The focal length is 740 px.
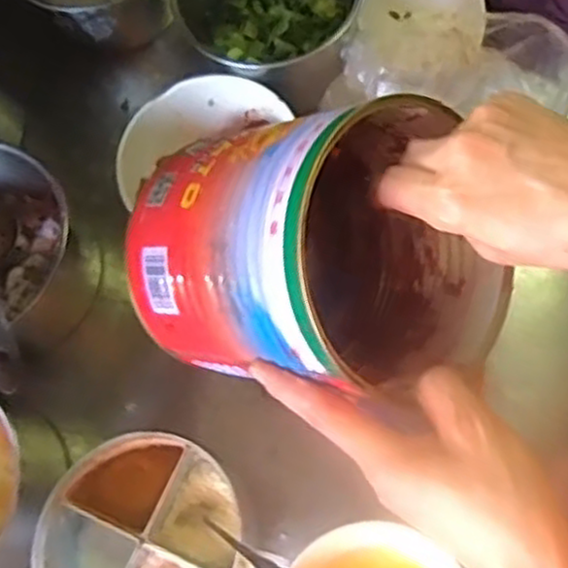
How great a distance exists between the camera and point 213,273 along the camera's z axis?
0.384m

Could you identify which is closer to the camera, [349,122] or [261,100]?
[349,122]

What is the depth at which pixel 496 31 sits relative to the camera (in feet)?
1.953

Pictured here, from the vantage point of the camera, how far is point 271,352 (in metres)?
0.373

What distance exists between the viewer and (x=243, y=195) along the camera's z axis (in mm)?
364

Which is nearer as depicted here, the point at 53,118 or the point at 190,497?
the point at 190,497

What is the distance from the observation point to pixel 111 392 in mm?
644

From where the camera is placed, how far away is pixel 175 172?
17.29 inches

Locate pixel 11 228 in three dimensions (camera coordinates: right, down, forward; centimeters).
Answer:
(-22.8, -5.0, 66.0)

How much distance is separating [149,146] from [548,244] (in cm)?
40.2

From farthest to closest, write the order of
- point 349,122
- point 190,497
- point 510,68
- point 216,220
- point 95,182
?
point 95,182
point 510,68
point 190,497
point 216,220
point 349,122

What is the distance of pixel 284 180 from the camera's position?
1.115 ft

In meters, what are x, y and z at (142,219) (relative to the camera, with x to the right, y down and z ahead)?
(-0.082, -0.039, 0.446)

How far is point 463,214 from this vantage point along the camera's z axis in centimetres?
31.2

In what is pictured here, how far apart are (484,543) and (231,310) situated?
0.159 m

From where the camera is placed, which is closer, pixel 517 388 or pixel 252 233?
pixel 252 233

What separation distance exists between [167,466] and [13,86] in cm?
38.3

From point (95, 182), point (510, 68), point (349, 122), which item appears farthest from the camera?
point (95, 182)

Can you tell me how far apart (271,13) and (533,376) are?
0.385 m

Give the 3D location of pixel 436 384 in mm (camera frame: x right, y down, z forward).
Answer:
(72, 47, 350)

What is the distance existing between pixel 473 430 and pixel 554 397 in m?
0.279

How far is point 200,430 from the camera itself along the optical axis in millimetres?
608

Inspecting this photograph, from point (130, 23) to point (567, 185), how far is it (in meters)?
0.533
